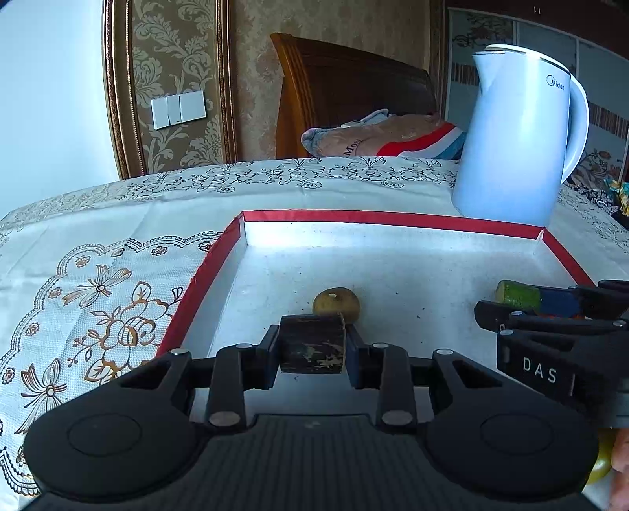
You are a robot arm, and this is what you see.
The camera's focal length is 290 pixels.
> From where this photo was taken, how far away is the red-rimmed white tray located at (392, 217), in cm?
About 25.2cm
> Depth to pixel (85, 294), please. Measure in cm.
About 20.9cm
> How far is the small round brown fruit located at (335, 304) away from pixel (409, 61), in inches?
About 93.0in
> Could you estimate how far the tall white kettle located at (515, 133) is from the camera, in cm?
About 25.1cm
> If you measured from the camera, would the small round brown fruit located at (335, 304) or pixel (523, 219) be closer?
The small round brown fruit located at (335, 304)
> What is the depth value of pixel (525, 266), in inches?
About 9.4in
